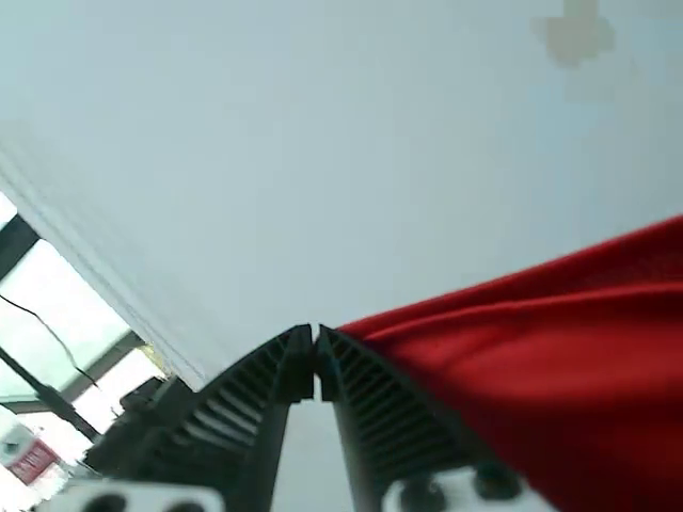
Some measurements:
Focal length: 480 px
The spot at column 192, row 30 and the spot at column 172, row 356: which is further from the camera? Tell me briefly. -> The spot at column 172, row 356, by depth.
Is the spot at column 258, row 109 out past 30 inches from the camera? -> no
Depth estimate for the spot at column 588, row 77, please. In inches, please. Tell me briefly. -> Maybe 19.0 inches.
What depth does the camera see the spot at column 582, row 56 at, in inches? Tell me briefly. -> Approximately 18.8 inches.
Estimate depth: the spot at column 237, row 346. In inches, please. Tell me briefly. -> Estimated at 23.8 inches.
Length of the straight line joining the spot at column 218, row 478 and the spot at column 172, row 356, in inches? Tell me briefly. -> Looks like 22.6 inches.
